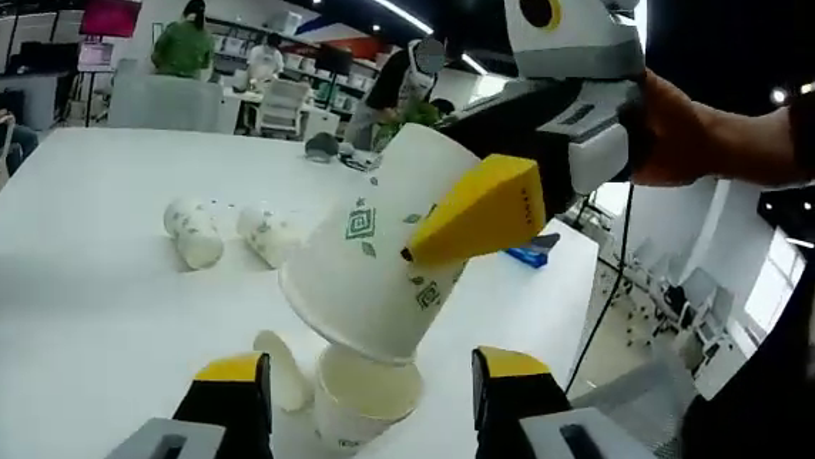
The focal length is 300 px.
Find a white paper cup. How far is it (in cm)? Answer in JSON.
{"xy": [375, 302], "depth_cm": 10.2}
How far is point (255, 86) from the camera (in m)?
3.292
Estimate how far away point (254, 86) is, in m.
3.286
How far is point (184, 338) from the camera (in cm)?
24.2
